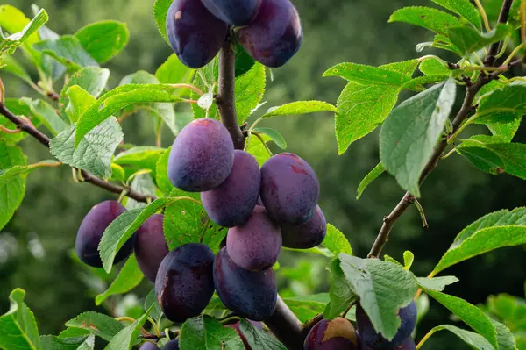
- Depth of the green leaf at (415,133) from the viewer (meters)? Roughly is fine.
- 0.45 m
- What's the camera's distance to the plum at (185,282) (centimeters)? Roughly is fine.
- 52 cm
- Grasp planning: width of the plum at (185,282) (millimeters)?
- 33 mm
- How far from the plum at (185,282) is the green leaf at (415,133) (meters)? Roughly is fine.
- 0.16 m
